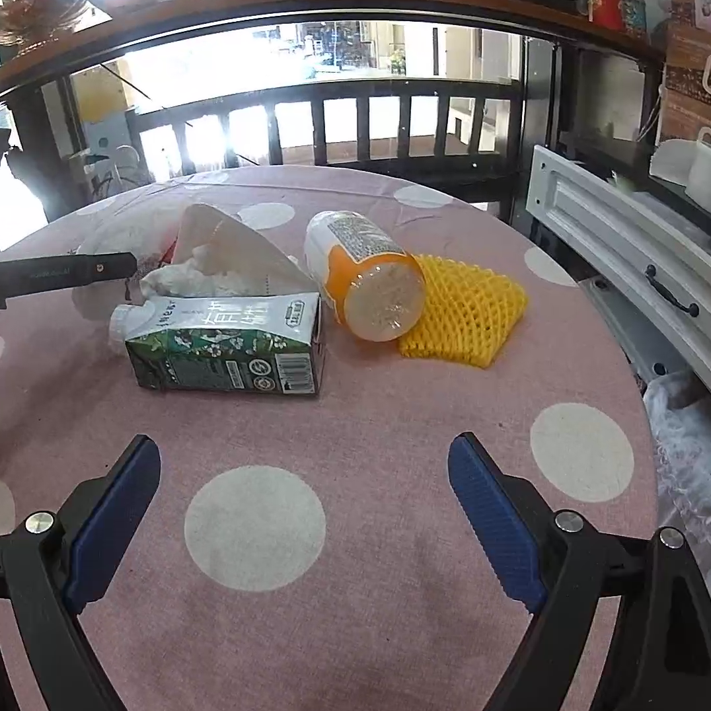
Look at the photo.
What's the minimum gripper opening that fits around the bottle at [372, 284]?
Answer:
0.053 metres
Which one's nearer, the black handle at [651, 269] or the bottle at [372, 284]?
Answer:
The bottle
